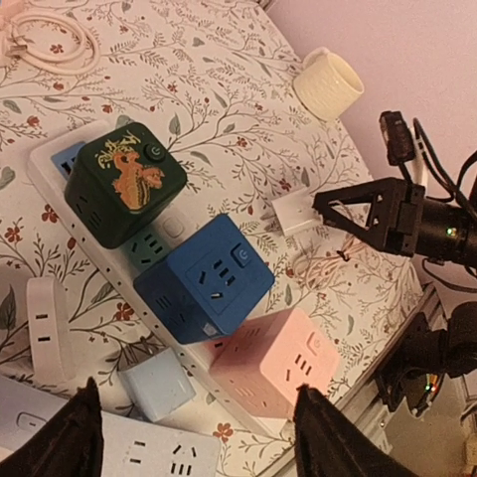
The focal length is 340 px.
(1) Suppose the pink cube at (278, 352) gets towed away from the white adapter at (47, 312). Which side of the pink cube at (278, 352) is at the back, left or right?
A: right
B: left
Solution: B
(2) If the white adapter at (47, 312) were slid straight up to the top edge of the photo, would it still be in the right half?
A: yes
B: no
Solution: B
